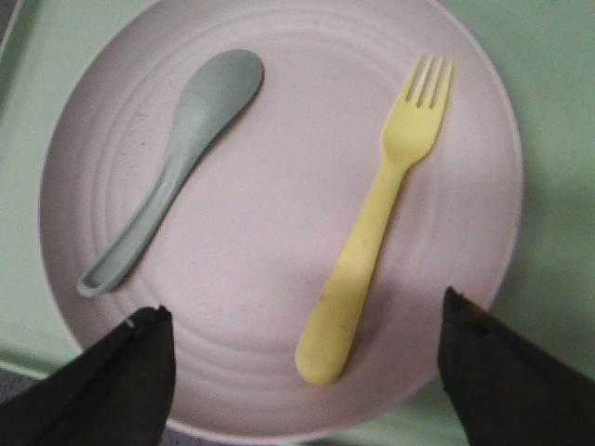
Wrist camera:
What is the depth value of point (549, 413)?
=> The depth is 2.7 inches.
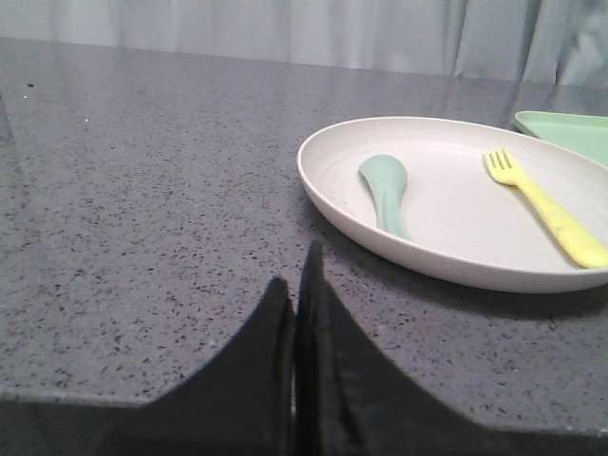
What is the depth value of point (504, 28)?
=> The depth is 28.3 inches.
